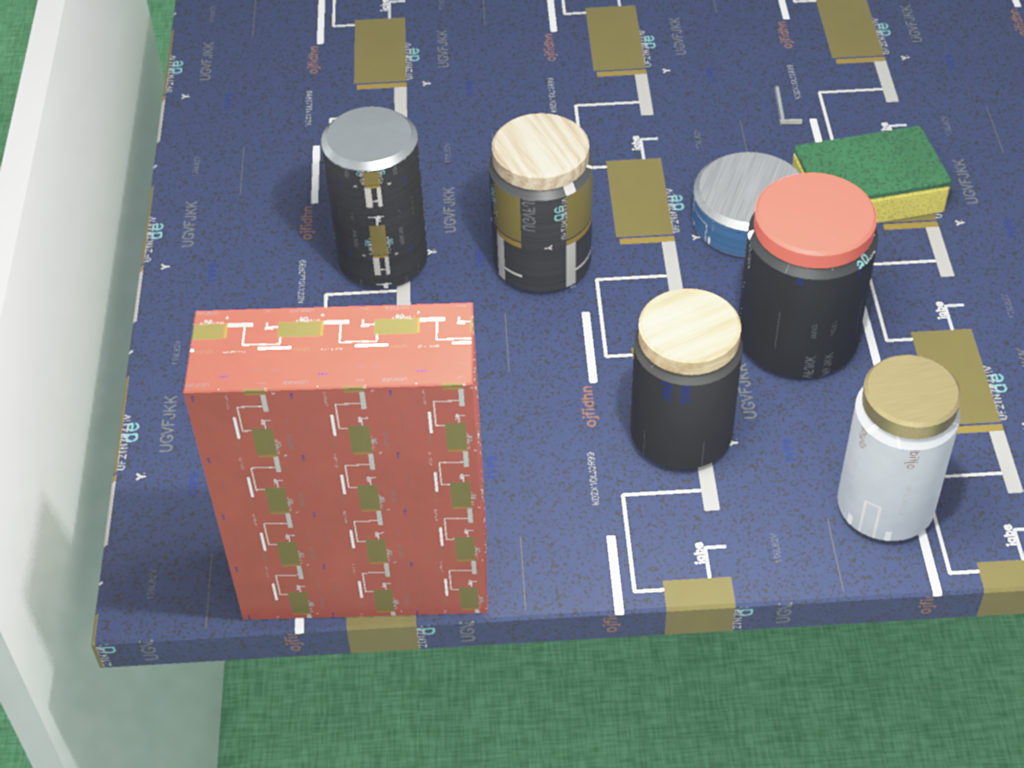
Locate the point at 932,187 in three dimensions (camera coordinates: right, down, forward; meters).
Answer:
(0.310, -0.145, 1.235)

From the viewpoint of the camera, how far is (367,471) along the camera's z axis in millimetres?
927

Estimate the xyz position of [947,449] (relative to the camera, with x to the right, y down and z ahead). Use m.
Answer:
(0.260, 0.039, 1.002)

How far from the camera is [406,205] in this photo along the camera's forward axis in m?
1.167

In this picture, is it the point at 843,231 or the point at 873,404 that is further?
the point at 843,231

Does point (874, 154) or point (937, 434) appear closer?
point (937, 434)

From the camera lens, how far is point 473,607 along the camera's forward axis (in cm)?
103.0

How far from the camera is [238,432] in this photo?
89.9 centimetres

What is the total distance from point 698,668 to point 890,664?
0.664 ft

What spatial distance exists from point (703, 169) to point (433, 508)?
1.376 ft

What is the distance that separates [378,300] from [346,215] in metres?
0.075

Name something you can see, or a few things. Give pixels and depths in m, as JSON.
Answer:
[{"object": "hex key", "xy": [781, 110], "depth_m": 1.335}, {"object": "can", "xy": [375, 196], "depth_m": 1.148}]

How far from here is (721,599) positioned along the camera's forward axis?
1038 millimetres

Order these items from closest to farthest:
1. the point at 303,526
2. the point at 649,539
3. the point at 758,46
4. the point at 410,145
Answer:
the point at 303,526 < the point at 649,539 < the point at 410,145 < the point at 758,46

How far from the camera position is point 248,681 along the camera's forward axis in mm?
1777

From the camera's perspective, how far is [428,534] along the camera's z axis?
0.972 metres

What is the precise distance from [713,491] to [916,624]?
31.28 inches

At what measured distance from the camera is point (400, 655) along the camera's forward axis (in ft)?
5.884
